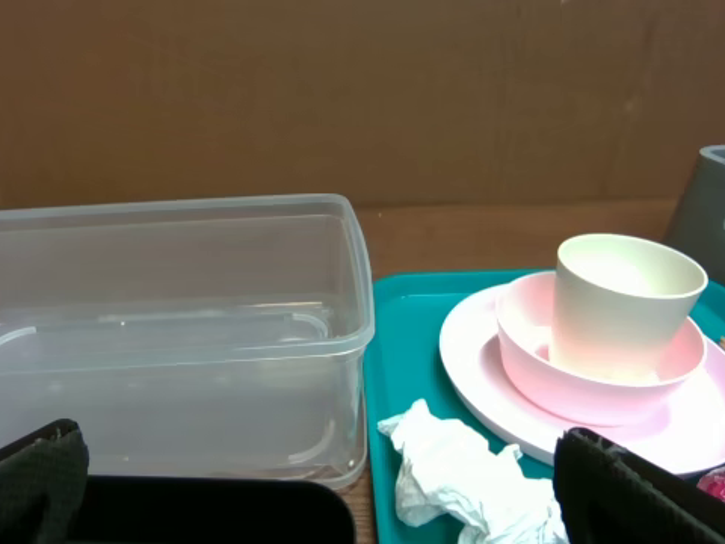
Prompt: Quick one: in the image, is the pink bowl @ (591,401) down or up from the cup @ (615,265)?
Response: down

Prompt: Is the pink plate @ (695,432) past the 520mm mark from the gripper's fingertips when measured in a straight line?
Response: no

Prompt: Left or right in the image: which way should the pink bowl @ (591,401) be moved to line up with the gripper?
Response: left

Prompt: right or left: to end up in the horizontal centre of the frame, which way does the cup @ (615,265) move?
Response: left

